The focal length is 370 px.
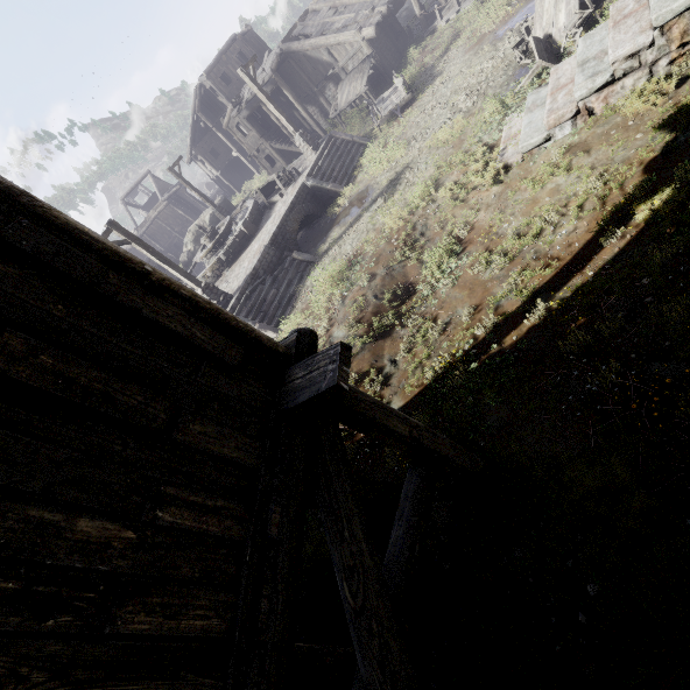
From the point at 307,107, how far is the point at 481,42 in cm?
1467

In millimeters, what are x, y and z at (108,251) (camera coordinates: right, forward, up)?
(-1617, 2612, 649)

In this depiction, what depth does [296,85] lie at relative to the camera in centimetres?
2606

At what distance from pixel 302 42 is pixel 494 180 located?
20.7 meters

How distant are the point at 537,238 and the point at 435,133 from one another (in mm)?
8622

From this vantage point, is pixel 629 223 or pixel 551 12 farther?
pixel 551 12

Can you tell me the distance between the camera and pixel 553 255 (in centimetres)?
739

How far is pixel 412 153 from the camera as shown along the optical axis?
14726 mm

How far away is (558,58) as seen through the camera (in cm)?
1078

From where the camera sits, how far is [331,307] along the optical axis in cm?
1231

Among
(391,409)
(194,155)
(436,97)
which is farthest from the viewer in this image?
(194,155)

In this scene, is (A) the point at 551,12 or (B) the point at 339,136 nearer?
(A) the point at 551,12

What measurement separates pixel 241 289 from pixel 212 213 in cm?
2460

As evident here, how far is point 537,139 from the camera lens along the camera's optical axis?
9.19m

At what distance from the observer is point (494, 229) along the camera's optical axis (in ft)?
31.1

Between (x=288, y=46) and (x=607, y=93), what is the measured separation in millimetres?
22990

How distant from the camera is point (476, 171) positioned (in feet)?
35.6

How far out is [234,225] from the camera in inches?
844

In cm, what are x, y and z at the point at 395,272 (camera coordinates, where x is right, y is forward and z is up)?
(157, 1145, 226)

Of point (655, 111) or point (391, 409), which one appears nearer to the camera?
point (391, 409)

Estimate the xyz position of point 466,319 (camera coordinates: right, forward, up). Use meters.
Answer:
(2.73, 8.25, 0.58)

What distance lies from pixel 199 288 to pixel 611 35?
45.6 ft

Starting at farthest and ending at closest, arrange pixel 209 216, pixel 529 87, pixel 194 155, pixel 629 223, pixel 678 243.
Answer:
pixel 194 155
pixel 209 216
pixel 529 87
pixel 629 223
pixel 678 243
